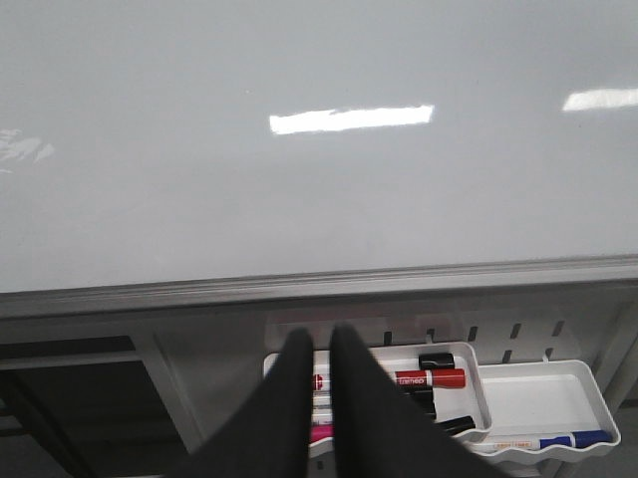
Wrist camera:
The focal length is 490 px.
Which image half, left or right, should the arm drop a lid in so it is on the other side from the marker located at <572, 438>?
left
With 12 o'clock as straight ahead, which is closer to the direction of the marker located at <572, 438> for a viewer at the camera looking where it looks: 3 o'clock or 9 o'clock?
3 o'clock
